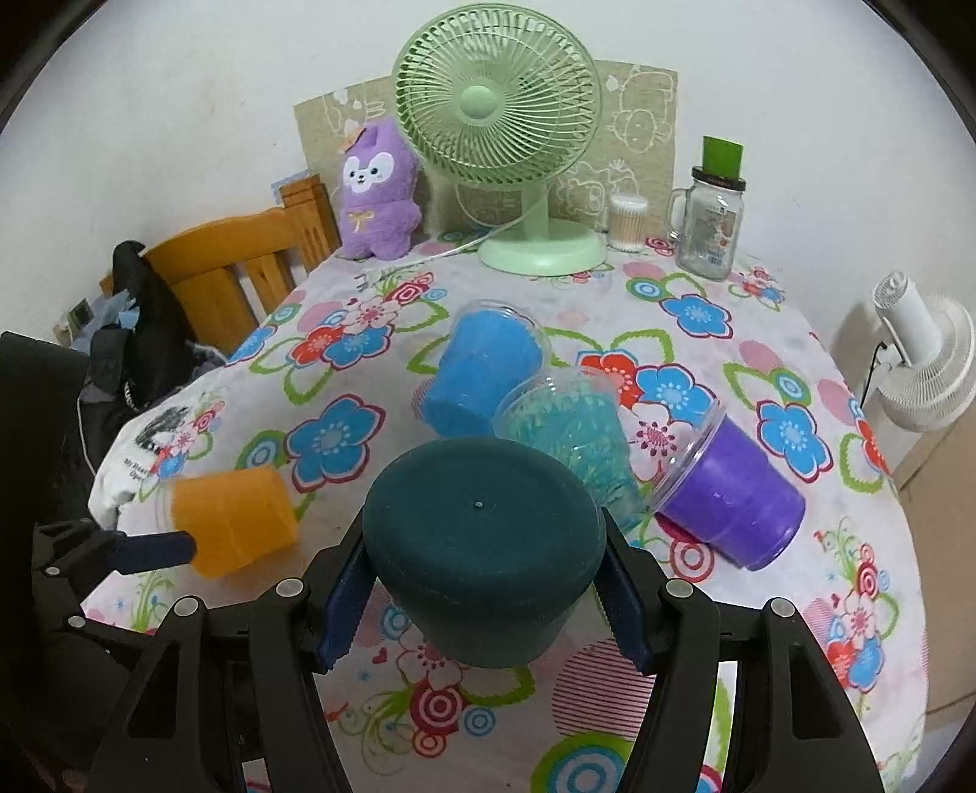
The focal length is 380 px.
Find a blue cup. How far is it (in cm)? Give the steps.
Position in the image: (496, 348)
Endpoints: (442, 358), (514, 387)
Size in the image = √((514 - 442)² + (387 - 358)²) = 78 px
Physical size ≈ 5.2 cm
Distance = focal length · physical size / size in the image = 380 · 5.2 / 78 = 25.3 cm
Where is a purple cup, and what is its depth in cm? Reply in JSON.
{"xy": [723, 491], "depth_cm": 14.9}
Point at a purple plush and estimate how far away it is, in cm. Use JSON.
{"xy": [381, 216], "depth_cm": 46.2}
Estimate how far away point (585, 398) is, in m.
0.187
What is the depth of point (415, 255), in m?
0.503
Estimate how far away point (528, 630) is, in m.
0.085
